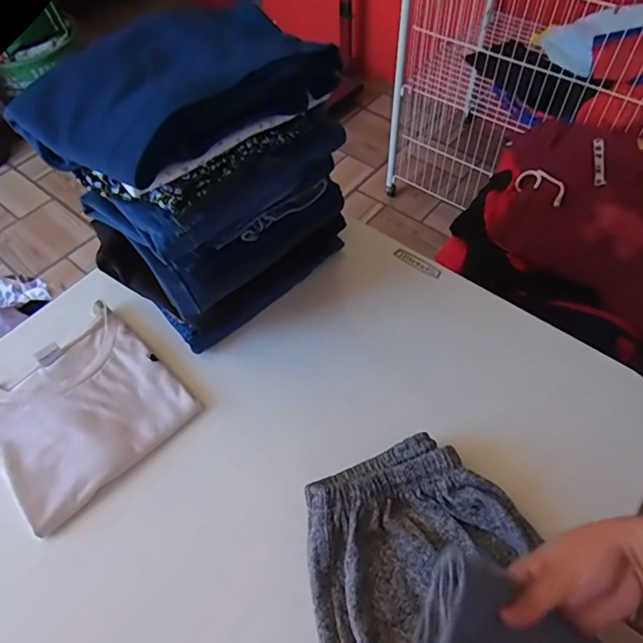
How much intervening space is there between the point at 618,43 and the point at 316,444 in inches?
48.83

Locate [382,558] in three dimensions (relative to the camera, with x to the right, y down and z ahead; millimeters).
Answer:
(61, 237, 486)

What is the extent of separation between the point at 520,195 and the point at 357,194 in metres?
0.891

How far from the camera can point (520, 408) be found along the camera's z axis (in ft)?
2.315

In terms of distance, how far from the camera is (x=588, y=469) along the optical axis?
26.22 inches

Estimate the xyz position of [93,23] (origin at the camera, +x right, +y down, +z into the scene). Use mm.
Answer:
(-997, -1305, 2141)

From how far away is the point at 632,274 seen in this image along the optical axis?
0.945 metres

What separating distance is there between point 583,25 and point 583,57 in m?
0.090

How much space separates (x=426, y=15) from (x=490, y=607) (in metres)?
1.402

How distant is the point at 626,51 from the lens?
1181 mm

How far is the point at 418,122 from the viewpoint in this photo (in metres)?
1.558

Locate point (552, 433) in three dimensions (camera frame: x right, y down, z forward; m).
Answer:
(0.332, 0.160, 0.688)

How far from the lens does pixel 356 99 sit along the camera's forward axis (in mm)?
2198

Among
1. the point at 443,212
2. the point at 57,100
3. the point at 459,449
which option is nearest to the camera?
the point at 57,100

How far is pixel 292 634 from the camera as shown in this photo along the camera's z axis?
720 mm

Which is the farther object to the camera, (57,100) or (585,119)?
(585,119)

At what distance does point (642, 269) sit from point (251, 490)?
858 millimetres

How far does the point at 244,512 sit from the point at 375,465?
1.167 ft

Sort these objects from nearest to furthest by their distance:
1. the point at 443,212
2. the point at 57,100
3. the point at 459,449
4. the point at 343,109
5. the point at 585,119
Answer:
the point at 57,100, the point at 459,449, the point at 585,119, the point at 443,212, the point at 343,109

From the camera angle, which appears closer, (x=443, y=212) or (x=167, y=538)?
(x=167, y=538)

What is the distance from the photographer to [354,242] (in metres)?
0.732

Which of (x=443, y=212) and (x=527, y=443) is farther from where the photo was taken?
(x=443, y=212)

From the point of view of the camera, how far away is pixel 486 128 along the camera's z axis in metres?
1.387
